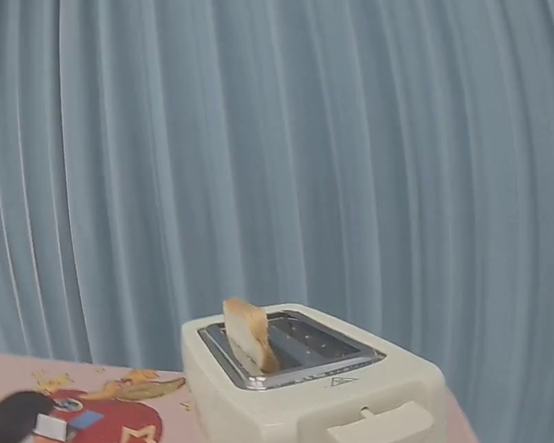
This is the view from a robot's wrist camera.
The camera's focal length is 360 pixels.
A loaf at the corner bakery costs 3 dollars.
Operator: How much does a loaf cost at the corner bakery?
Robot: 3 dollars
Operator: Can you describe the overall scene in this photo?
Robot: A cream-coloured toaster with a slice of bread sticking out of one slot stands on a pink surface with colourful cartoon-like printing. Pleated blue-grey curtains fill the background.
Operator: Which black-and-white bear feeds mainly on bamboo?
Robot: The giant panda
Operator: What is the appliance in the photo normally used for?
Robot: It is used for browning slices of bread with heat.
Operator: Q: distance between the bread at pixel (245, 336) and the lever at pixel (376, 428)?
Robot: 0.109 m
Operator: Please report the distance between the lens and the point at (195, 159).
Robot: 1.085 m
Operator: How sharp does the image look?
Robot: It looks somewhat soft and lacks fine detail.
